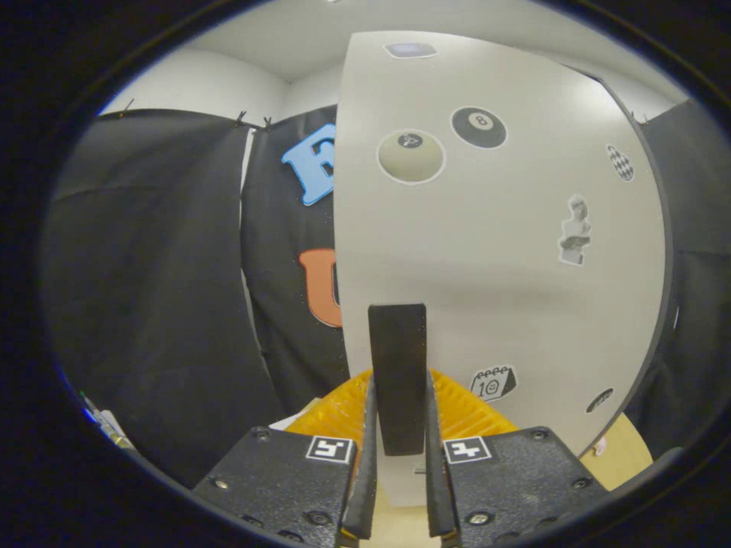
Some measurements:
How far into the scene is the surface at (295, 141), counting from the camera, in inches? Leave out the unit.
35.2
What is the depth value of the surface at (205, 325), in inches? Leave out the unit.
29.9
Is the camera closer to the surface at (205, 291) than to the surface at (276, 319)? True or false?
True
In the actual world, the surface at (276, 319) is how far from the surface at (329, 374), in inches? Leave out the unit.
12.9
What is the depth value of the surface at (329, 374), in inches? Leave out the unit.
34.9
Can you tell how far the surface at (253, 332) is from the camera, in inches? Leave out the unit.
38.5
